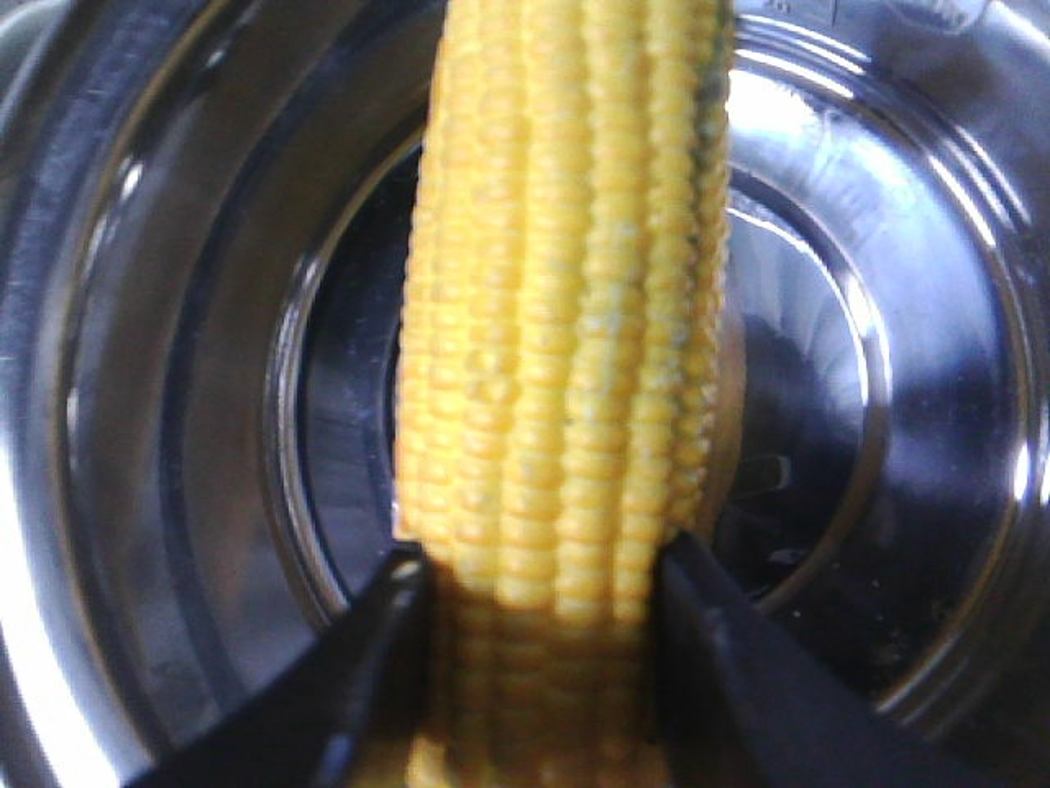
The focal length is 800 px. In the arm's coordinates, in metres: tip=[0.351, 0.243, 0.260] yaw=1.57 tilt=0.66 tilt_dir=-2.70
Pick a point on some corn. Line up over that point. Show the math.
Corn: at (566, 296)
Where the gripper would land: (536, 595)
Gap right in the image ≈ 0.013 m
Gap up in the image ≈ 0.036 m
Image right, in the arm's axes = (cos(yaw), sin(yaw)) = (cos(1.57), sin(1.57)) = (0.001, 1.000)
Image up, in the arm's axes = (-sin(yaw), cos(yaw)) = (-1.000, 0.001)
Move = gap right × image right + gap up × image up = 0.013 × (0.001, 1.000) + 0.036 × (-1.000, 0.001) = (-0.036, 0.013) m
Target = tip + move = (0.351, 0.243) + (-0.036, 0.013) = (0.315, 0.256) m
Distance to move = √((-0.036)² + 0.013²) = 0.038 m
Already lined up (within 0.02 m)? 0.038 ≥ 0.02, so no
